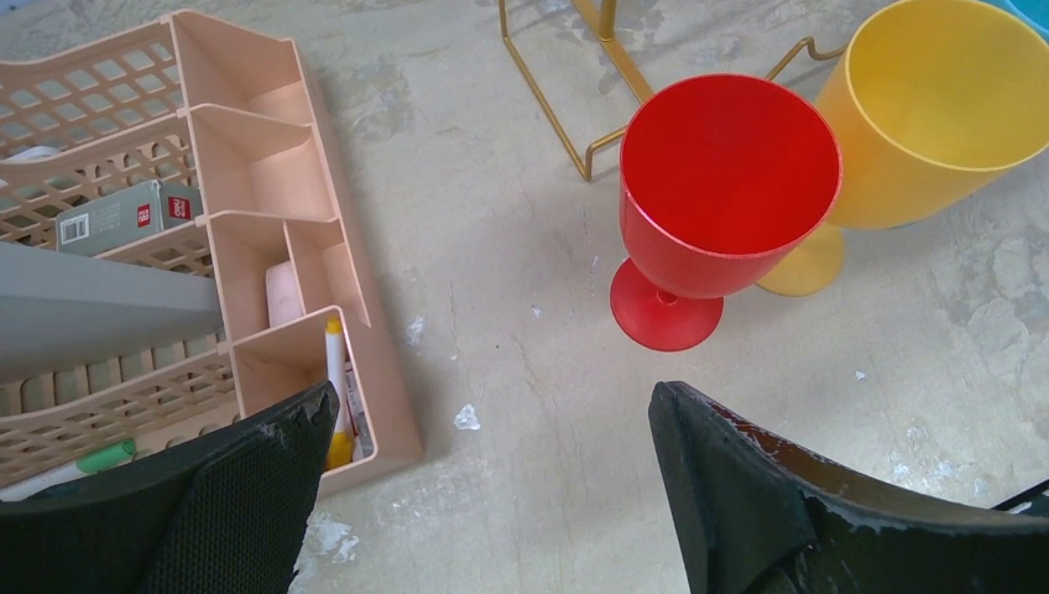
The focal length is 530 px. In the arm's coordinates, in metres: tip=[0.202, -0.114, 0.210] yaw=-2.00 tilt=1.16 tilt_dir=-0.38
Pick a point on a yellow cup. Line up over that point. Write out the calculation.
Yellow cup: at (934, 98)
Spot straight below the gripper: (549, 443)
Offset right in the picture ≈ 0.194 m
Offset up in the picture ≈ 0.150 m
Picture right, in the arm's axes = (cos(yaw), sin(yaw)) = (cos(-2.00), sin(-2.00)) = (-0.416, -0.909)
Picture up, in the arm's axes = (-sin(yaw), cos(yaw)) = (0.909, -0.416)
Move = offset right × picture right + offset up × picture up = 0.194 × (-0.416, -0.909) + 0.150 × (0.909, -0.416) = (0.056, -0.239) m
Target = tip + move = (0.202, -0.114) + (0.056, -0.239) = (0.258, -0.353) m
Length of the move = √(0.056² + (-0.239)²) = 0.245 m
Lined up already (within 0.02 m)? 0.245 ≥ 0.02, so no
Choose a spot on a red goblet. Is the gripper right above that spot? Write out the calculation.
Red goblet: at (730, 160)
Spot straight below the gripper: (549, 443)
Offset right in the picture ≈ 0.095 m
Offset up in the picture ≈ 0.122 m
Picture right, in the arm's axes = (cos(yaw), sin(yaw)) = (cos(-2.00), sin(-2.00)) = (-0.416, -0.909)
Picture up, in the arm's axes = (-sin(yaw), cos(yaw)) = (0.909, -0.416)
Move = offset right × picture right + offset up × picture up = 0.095 × (-0.416, -0.909) + 0.122 × (0.909, -0.416) = (0.071, -0.137) m
Target = tip + move = (0.202, -0.114) + (0.071, -0.137) = (0.273, -0.251) m
Length of the move = √(0.071² + (-0.137)²) = 0.154 m
Lined up (within 0.02 m)? 0.154 ≥ 0.02, so no
